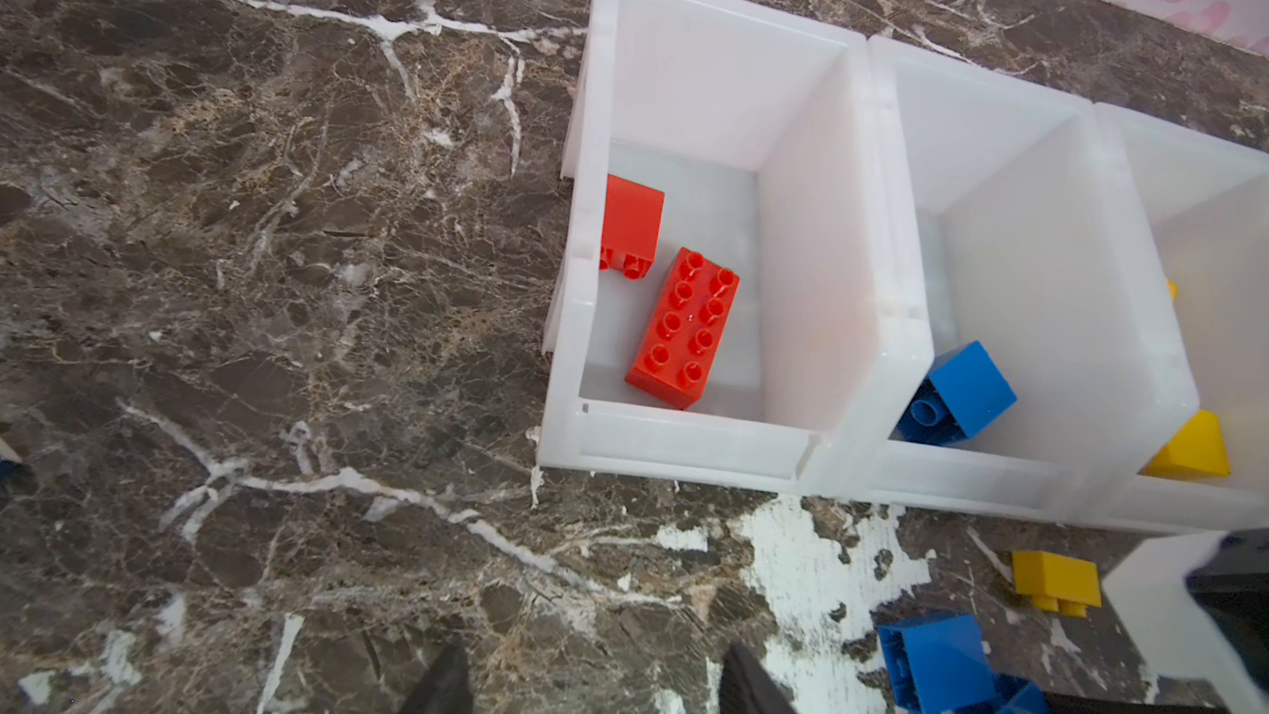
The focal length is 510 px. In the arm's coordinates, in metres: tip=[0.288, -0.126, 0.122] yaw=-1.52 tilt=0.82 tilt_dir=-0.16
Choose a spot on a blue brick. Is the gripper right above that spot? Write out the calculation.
Blue brick: pixel (938, 669)
Where the gripper would land: (524, 621)
Offset right in the picture ≈ 0.174 m
Offset up in the picture ≈ -0.020 m
Picture right, in the arm's axes = (cos(yaw), sin(yaw)) = (cos(-1.52), sin(-1.52)) = (0.051, -0.999)
Picture up, in the arm's axes = (-sin(yaw), cos(yaw)) = (0.999, 0.051)
Move = offset right × picture right + offset up × picture up = 0.174 × (0.051, -0.999) + (-0.020) × (0.999, 0.051) = (-0.011, -0.175) m
Target = tip + move = (0.288, -0.126) + (-0.011, -0.175) = (0.277, -0.301) m
Length of the move = √((-0.011)² + (-0.175)²) = 0.175 m
Lined up (within 0.02 m)? 0.175 ≥ 0.02, so no
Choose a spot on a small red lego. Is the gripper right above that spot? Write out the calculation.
Small red lego: pixel (668, 372)
Where the gripper would land: (524, 621)
Offset right in the picture ≈ 0.057 m
Offset up in the picture ≈ 0.094 m
Picture right, in the arm's axes = (cos(yaw), sin(yaw)) = (cos(-1.52), sin(-1.52)) = (0.051, -0.999)
Picture up, in the arm's axes = (-sin(yaw), cos(yaw)) = (0.999, 0.051)
Move = offset right × picture right + offset up × picture up = 0.057 × (0.051, -0.999) + 0.094 × (0.999, 0.051) = (0.097, -0.052) m
Target = tip + move = (0.288, -0.126) + (0.097, -0.052) = (0.385, -0.178) m
Length of the move = √(0.097² + (-0.052)²) = 0.110 m
Lined up (within 0.02 m)? 0.110 ≥ 0.02, so no
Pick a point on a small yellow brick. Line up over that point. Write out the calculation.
Small yellow brick: pixel (1193, 456)
Where the gripper would land: (524, 621)
Offset right in the picture ≈ 0.325 m
Offset up in the picture ≈ 0.067 m
Picture right, in the arm's axes = (cos(yaw), sin(yaw)) = (cos(-1.52), sin(-1.52)) = (0.051, -0.999)
Picture up, in the arm's axes = (-sin(yaw), cos(yaw)) = (0.999, 0.051)
Move = offset right × picture right + offset up × picture up = 0.325 × (0.051, -0.999) + 0.067 × (0.999, 0.051) = (0.084, -0.321) m
Target = tip + move = (0.288, -0.126) + (0.084, -0.321) = (0.372, -0.447) m
Length of the move = √(0.084² + (-0.321)²) = 0.332 m
Lined up to begin with (within 0.02 m)? 0.332 ≥ 0.02, so no
